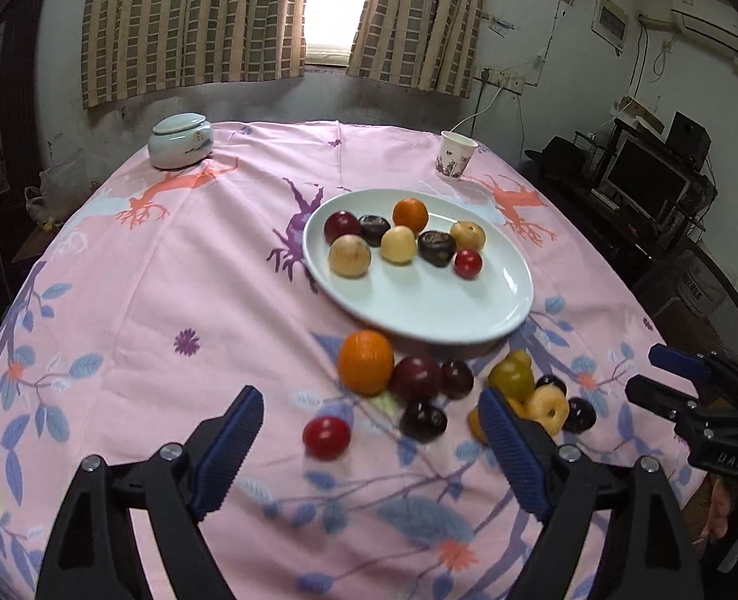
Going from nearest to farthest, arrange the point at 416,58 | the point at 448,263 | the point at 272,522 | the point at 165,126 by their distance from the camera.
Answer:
the point at 272,522 → the point at 448,263 → the point at 165,126 → the point at 416,58

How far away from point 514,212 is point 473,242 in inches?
7.71

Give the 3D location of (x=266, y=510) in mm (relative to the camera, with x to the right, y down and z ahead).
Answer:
(-65, 133, 157)

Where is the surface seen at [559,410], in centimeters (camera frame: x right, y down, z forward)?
(15.5, 8.9, 20.9)

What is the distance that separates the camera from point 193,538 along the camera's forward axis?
41mm

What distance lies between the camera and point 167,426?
0.593 feet

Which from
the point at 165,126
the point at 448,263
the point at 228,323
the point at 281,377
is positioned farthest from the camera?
the point at 165,126

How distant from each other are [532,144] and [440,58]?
674mm

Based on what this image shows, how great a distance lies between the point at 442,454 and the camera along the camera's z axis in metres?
0.20

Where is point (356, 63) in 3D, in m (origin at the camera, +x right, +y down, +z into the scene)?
(-0.042, -0.798, 0.840)

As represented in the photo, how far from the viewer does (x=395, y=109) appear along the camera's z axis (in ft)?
3.54

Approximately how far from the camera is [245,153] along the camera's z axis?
516mm

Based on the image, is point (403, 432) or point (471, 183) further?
point (471, 183)

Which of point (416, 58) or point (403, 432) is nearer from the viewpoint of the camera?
point (403, 432)

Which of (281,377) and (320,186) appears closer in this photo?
(281,377)

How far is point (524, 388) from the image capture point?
22.1 centimetres

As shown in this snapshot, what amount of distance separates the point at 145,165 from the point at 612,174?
1.84m

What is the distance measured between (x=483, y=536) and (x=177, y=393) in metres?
0.25

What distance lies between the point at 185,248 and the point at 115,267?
0.09 meters

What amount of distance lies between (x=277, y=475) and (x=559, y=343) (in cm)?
30.8

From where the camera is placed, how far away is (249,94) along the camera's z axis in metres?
0.93

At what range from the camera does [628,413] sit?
0.768ft

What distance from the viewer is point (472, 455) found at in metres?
0.20
